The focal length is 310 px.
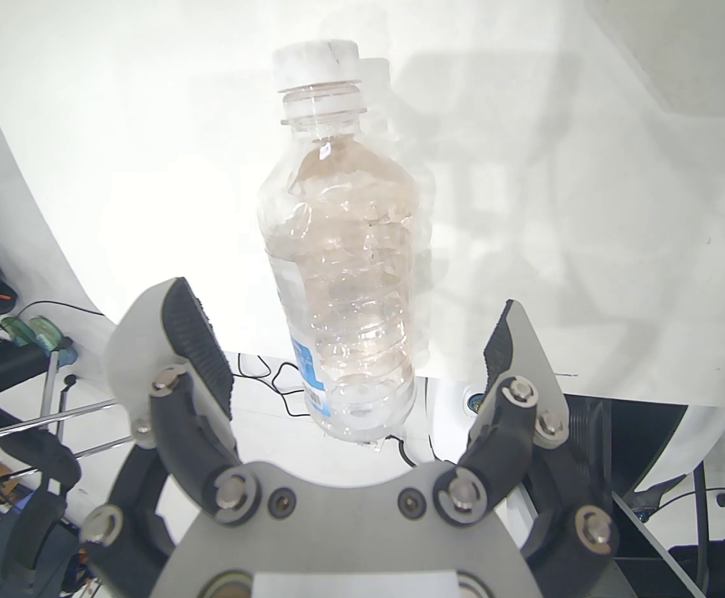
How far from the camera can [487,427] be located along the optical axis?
0.266 ft

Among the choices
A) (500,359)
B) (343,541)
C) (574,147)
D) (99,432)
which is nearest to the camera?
(343,541)

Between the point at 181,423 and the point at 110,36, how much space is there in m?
0.189

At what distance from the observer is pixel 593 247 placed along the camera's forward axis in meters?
0.151

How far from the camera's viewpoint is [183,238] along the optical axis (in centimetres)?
19.4

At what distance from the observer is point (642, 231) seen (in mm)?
142

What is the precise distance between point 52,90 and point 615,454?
3.262 ft

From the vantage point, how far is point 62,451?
1104mm

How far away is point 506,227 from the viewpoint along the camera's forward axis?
15.3 cm

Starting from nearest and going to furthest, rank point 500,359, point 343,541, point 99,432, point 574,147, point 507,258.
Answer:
point 343,541 < point 500,359 < point 574,147 < point 507,258 < point 99,432

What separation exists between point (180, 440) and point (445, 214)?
0.143 metres

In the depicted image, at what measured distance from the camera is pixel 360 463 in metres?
1.423

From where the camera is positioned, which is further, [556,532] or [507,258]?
[507,258]

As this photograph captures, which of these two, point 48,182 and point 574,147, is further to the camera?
point 48,182

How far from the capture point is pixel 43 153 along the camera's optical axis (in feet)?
0.572

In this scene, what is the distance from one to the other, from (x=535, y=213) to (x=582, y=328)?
7.9 cm

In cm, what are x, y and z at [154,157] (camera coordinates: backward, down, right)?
(-16.5, -8.2, -12.1)

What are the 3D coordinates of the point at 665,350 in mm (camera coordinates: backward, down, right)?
(-176, 31, 179)

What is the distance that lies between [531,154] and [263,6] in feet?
0.434

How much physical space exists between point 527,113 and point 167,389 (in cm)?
16.5

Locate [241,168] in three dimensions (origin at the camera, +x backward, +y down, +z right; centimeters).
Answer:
(-16.0, -7.1, -6.6)

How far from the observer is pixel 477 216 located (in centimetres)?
15.3

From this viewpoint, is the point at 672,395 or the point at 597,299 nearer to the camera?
the point at 597,299
